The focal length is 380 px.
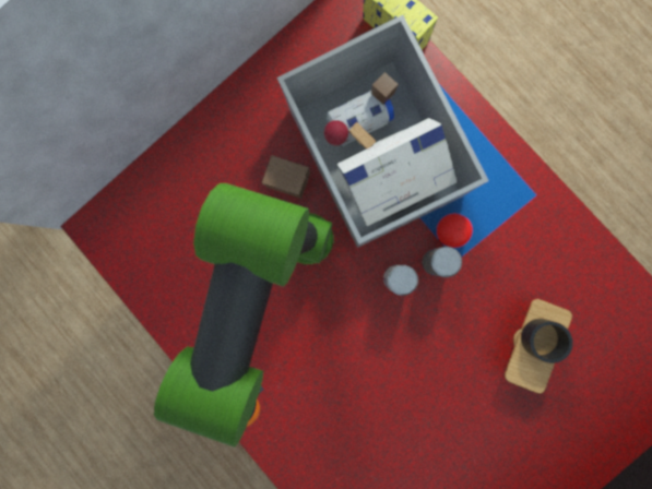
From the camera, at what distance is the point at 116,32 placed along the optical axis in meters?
0.69

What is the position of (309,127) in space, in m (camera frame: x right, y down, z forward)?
(-0.042, -0.304, 0.995)

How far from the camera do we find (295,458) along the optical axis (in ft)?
3.14

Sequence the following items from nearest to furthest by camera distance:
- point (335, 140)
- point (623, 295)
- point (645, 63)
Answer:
1. point (335, 140)
2. point (623, 295)
3. point (645, 63)

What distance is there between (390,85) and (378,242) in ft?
1.21

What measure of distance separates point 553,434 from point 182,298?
98.4 centimetres

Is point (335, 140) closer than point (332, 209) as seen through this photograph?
Yes

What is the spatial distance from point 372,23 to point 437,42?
0.97 metres

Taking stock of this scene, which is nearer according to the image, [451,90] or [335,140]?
[335,140]

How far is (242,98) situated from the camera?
3.327 feet

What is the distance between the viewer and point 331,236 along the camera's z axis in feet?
3.10

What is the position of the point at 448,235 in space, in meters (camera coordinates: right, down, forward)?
(0.287, -0.022, 0.894)

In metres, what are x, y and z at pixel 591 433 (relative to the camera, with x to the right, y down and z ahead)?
(0.646, 0.461, 0.916)

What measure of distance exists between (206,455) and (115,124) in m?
1.53

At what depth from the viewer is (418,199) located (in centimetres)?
86.2

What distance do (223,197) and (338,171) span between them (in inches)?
23.28

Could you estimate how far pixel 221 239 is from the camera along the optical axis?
418mm

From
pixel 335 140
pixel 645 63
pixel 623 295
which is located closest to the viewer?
pixel 335 140

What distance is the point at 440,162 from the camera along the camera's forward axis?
0.83 metres

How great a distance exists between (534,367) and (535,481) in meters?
0.30

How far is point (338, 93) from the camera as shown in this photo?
0.99m

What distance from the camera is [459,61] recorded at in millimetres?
1779
